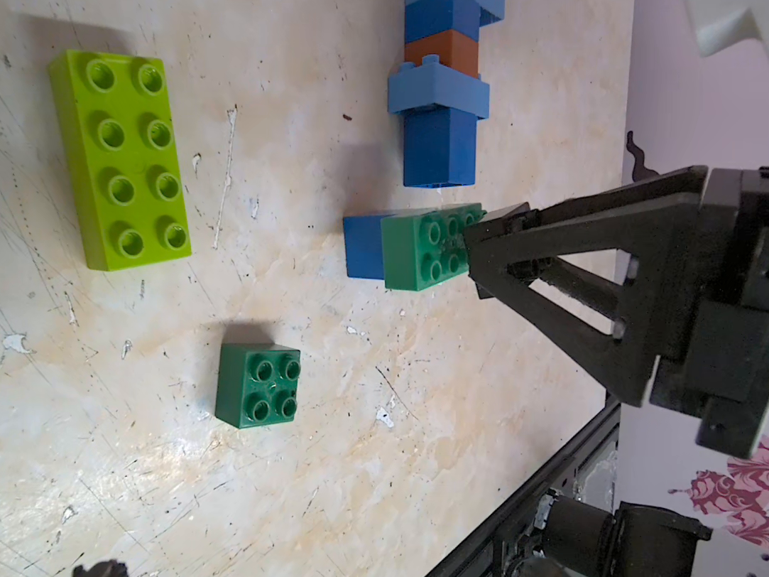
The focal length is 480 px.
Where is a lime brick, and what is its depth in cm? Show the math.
Location: (111, 98)
Edge pixels: (67, 165), (175, 145)
Size in pixels = sqrt((175 - 67)^2 + (165 - 145)^2) = 110 px
Physical size: about 3.5 cm
Distance = focal length * physical size / size in pixels = 480 * 3.5 / 110 = 15.3 cm
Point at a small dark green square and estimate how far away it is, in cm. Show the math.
Location: (258, 367)
Edge pixels: (218, 382), (296, 390)
Size in pixels = sqrt((296 - 218)^2 + (390 - 382)^2) = 78 px
Physical size: about 3.5 cm
Distance = focal length * physical size / size in pixels = 480 * 3.5 / 78 = 21.5 cm
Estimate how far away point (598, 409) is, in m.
0.659
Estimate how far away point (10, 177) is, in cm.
15.0
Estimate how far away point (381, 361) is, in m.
0.297
